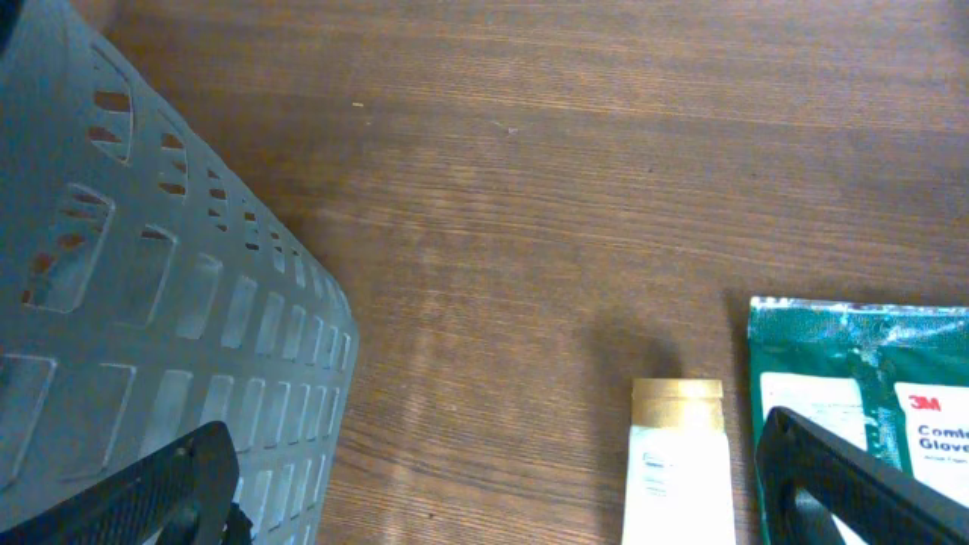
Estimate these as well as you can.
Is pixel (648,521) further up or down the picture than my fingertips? down
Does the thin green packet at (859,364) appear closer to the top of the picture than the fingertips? yes
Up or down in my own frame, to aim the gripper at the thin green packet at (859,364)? down
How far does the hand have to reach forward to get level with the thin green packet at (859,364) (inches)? around 6.2 in
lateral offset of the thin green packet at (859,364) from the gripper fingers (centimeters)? right by 21.4 cm
